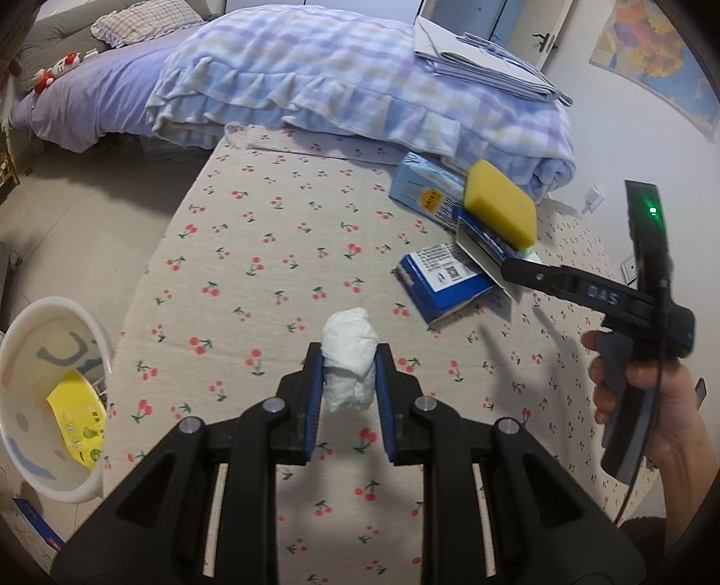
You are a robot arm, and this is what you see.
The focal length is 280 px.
In this image, the depth of the spot at pixel column 393, row 82 is roughly 10.7 inches.
Measured from the camera, the closer of the spot at pixel column 509, row 423 and the spot at pixel column 148, row 115 is the spot at pixel column 509, row 423.
Seen from the camera, the spot at pixel column 204, row 81 lies at a depth of 10.8 inches.
